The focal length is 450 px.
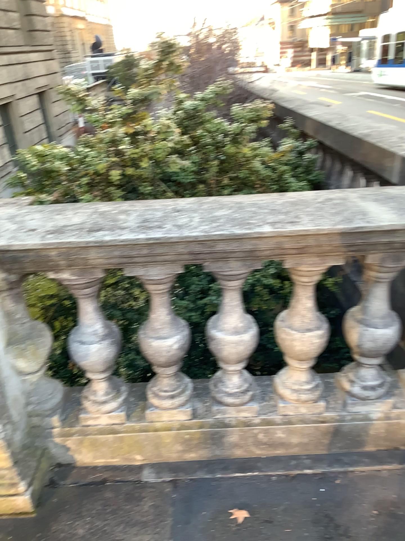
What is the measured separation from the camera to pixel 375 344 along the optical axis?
5.60 ft

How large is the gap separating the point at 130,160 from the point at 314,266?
114 cm

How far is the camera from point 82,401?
183 centimetres

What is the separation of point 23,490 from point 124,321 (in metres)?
1.08

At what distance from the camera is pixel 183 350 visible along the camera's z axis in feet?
5.72

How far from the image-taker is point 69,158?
7.21 feet

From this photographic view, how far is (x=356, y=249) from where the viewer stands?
1431mm

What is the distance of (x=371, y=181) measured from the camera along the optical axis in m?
2.99

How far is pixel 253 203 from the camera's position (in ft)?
4.88

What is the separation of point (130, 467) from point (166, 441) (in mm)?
186

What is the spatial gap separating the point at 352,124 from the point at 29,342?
2.45m

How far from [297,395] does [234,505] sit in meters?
0.48

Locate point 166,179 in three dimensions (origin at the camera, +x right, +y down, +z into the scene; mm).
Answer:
(-195, -473, 2492)

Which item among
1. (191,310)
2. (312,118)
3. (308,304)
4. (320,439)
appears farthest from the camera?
(312,118)

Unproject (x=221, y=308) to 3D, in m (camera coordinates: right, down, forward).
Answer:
(0.08, 0.17, 1.71)

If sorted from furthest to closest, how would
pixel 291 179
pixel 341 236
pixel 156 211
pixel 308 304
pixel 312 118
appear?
pixel 312 118
pixel 291 179
pixel 308 304
pixel 156 211
pixel 341 236

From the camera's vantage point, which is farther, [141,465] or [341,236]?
[141,465]

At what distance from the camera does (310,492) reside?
1.72m

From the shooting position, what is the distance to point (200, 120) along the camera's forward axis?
2828 mm

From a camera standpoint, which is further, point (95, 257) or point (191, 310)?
point (191, 310)

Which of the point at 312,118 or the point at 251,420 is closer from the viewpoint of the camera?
the point at 251,420

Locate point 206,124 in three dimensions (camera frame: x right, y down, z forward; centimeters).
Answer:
(3, -88, 282)

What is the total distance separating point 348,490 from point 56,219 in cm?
147
